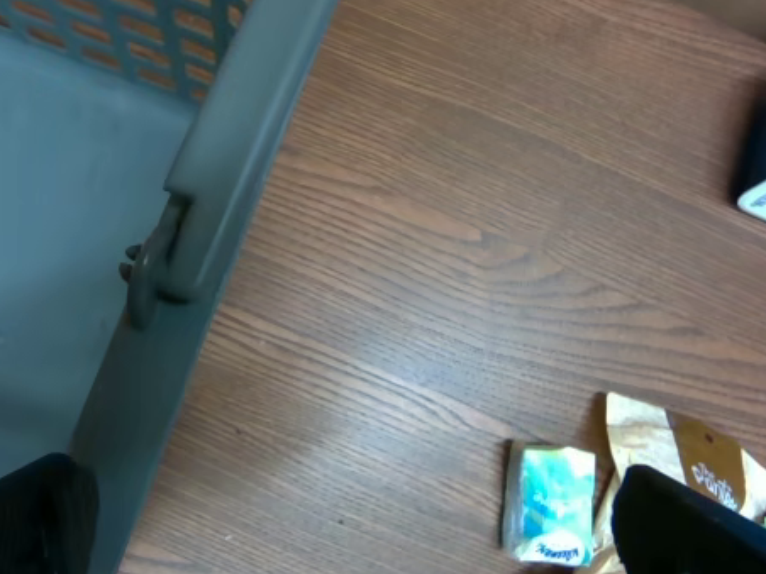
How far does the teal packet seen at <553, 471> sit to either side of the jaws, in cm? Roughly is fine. right by 13
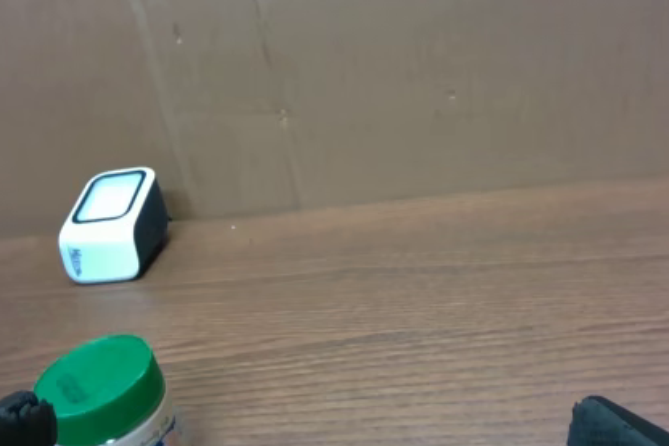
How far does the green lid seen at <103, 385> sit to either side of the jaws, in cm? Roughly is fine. left by 12
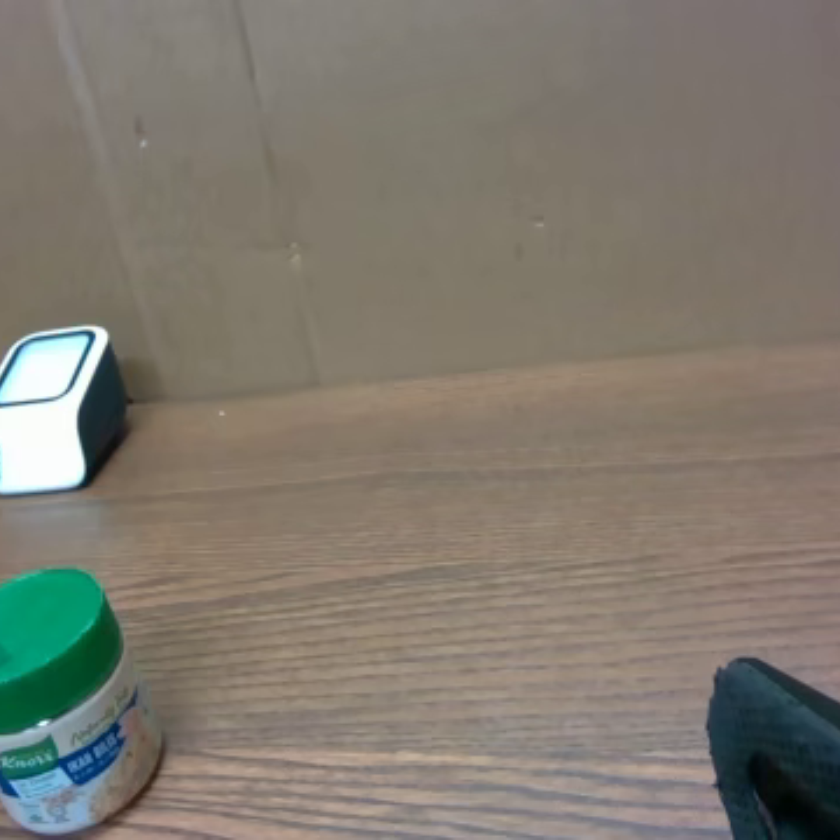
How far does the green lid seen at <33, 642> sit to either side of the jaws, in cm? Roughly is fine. left by 12
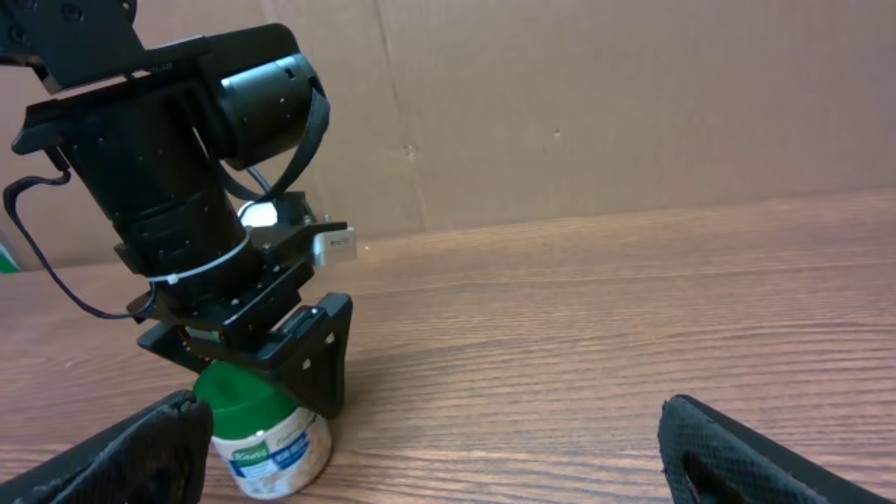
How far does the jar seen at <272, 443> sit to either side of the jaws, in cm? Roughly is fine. left by 11
